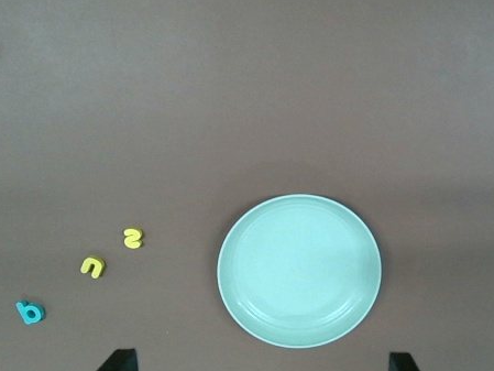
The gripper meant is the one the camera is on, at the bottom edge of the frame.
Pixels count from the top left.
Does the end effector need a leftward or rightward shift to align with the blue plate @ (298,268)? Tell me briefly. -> I'd say right.
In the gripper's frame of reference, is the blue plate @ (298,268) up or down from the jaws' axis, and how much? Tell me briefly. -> It's 6.0 centimeters down.
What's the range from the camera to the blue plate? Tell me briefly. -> Approximately 53.3 centimeters.
